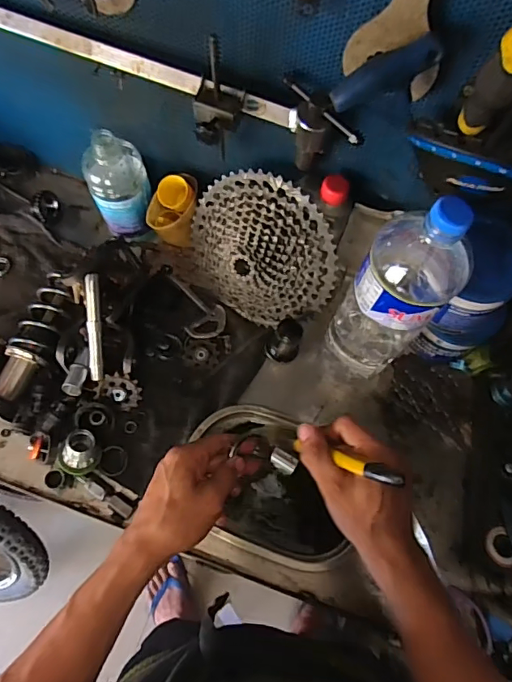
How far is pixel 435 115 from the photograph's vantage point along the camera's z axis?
0.433 metres

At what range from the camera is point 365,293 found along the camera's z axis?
1.476 ft

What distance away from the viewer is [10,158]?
2.348 ft

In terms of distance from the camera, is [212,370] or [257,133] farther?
[212,370]

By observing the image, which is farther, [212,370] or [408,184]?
[212,370]

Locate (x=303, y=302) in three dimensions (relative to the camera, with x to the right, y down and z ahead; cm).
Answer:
(5.8, -4.7, 59.0)

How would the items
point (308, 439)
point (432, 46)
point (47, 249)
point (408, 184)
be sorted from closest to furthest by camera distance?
point (432, 46) → point (308, 439) → point (408, 184) → point (47, 249)

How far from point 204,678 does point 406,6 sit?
579mm

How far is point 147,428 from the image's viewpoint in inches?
23.15

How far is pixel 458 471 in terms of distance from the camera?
59.1 centimetres

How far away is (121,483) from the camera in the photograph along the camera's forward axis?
569mm

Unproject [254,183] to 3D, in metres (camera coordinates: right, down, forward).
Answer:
(-0.001, -0.180, 0.548)

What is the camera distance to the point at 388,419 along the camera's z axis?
0.618m

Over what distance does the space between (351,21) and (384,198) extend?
199 millimetres

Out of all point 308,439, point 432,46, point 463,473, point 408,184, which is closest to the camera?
point 432,46

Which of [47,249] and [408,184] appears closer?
[408,184]

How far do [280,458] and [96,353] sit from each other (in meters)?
0.255

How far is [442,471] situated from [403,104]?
1.366 ft

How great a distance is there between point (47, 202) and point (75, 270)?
197 mm

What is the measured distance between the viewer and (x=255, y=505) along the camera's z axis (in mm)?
569

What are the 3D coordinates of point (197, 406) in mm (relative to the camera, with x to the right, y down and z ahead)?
(-75, 83, 611)

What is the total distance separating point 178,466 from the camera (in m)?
0.424

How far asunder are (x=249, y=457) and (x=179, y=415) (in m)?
0.145
